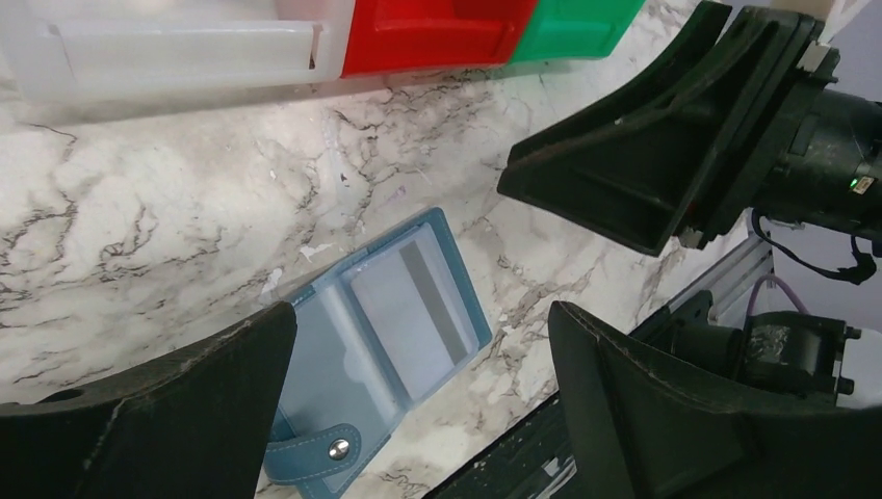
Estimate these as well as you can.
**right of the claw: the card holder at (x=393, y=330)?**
no

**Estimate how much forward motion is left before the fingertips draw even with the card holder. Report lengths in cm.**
5.3 cm

